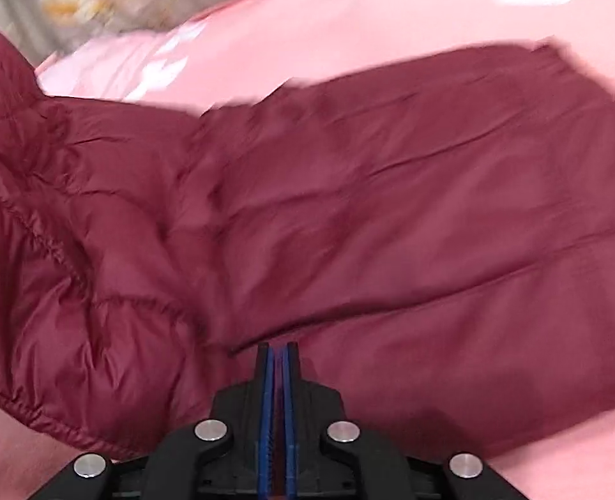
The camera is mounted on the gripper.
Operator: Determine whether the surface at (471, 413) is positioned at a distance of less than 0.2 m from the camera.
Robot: yes
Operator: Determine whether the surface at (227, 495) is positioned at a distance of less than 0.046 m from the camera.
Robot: no
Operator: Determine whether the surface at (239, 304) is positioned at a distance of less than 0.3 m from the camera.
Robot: yes
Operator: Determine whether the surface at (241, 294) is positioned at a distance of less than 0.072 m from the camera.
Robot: no
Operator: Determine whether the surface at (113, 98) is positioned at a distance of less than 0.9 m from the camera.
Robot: yes
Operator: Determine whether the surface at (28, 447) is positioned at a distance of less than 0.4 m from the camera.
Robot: yes
